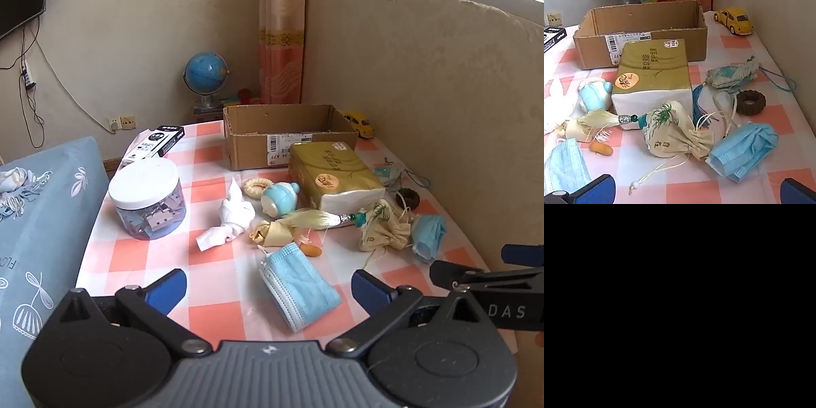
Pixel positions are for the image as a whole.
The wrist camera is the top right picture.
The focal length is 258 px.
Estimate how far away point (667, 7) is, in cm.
48.8
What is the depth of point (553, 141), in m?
0.311
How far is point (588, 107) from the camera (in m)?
0.319
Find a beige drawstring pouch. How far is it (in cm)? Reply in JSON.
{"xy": [673, 134], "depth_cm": 28.6}
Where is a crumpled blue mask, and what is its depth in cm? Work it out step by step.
Position in the image: (744, 150)
Endpoints: (728, 134), (758, 164)
Apparent size = √((758 - 728)² + (164 - 134)²) = 42 px
Real size ≈ 4.6 cm
Depth = focal length · real size / apparent size = 258 · 4.6 / 42 = 28.3 cm
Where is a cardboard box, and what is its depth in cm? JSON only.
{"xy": [645, 45], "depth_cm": 36.6}
